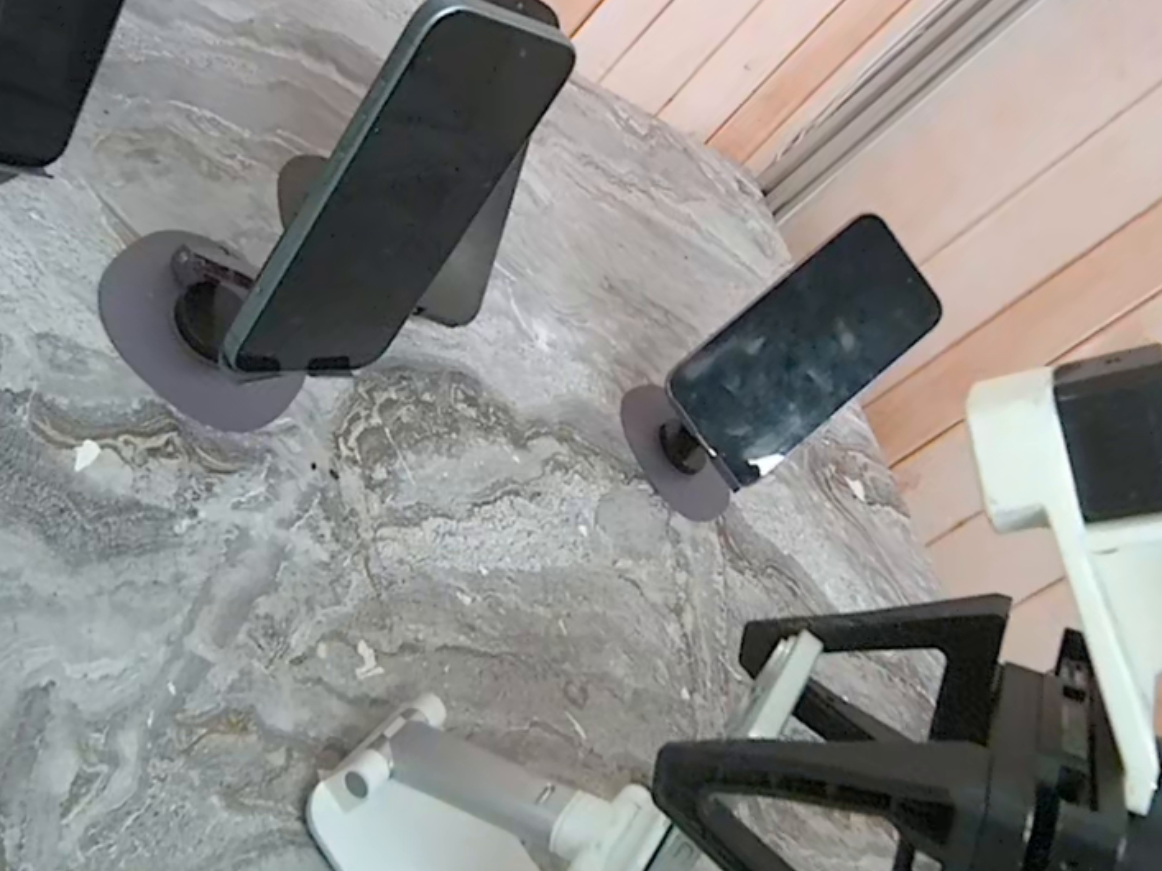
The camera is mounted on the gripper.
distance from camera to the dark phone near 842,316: 58.6cm
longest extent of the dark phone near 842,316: 14.7cm
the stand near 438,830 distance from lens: 37.6cm
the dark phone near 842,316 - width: 6.9cm
